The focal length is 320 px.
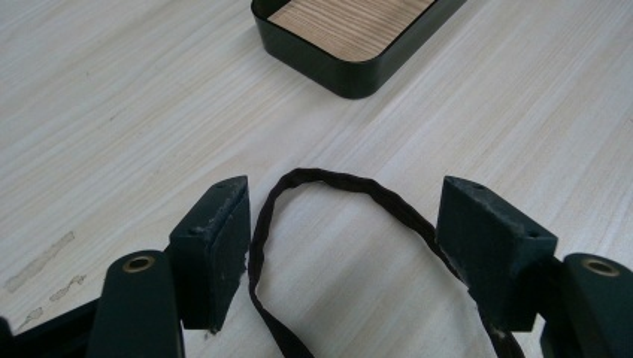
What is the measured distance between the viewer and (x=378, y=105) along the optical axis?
20.1 cm

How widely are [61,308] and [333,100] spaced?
18.3cm

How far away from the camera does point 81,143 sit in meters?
0.204

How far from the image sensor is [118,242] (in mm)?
171

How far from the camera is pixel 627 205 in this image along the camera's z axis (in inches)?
6.30

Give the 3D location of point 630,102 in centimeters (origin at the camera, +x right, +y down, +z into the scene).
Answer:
(18.5, -4.5, 18.8)

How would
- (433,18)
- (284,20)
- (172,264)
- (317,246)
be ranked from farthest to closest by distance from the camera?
1. (284,20)
2. (433,18)
3. (317,246)
4. (172,264)

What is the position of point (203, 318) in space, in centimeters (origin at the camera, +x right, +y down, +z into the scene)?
(-2.5, 3.1, 7.2)

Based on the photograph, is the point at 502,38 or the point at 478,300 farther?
the point at 502,38

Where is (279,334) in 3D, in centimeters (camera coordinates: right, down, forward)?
(-1.6, 7.0, 14.3)

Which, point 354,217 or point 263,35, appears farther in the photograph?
point 263,35

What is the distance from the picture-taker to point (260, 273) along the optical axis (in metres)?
0.159

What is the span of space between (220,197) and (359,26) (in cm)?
18.5

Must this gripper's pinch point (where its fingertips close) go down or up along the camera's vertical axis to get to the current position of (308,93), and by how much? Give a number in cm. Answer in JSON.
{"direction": "up", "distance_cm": 6.2}

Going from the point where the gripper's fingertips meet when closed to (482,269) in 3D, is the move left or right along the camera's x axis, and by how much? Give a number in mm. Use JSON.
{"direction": "right", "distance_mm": 32}

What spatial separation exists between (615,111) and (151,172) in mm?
273

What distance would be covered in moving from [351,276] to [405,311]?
28 mm

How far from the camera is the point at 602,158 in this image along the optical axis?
173 mm

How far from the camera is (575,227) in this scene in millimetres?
157

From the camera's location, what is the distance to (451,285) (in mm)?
149

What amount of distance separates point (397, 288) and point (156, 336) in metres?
0.123

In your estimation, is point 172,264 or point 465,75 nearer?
point 172,264

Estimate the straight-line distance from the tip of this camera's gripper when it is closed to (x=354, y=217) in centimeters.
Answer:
5.9

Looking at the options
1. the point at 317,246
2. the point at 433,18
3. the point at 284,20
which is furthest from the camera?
the point at 284,20

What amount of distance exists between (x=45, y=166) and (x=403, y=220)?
0.216m

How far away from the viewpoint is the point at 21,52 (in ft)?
0.819

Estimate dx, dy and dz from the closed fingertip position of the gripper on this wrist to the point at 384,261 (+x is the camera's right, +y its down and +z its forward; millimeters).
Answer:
(23, 34, 44)
